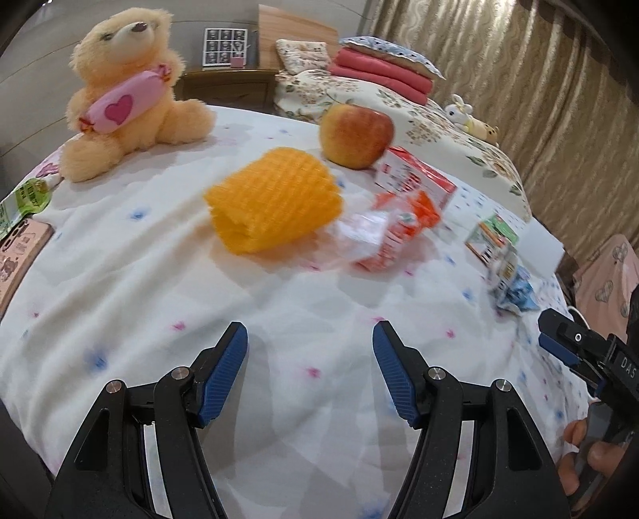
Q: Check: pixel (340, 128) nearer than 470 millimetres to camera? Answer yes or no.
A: Yes
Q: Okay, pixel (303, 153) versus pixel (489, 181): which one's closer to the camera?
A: Pixel (303, 153)
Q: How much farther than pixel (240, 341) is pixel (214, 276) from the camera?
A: 34 millimetres
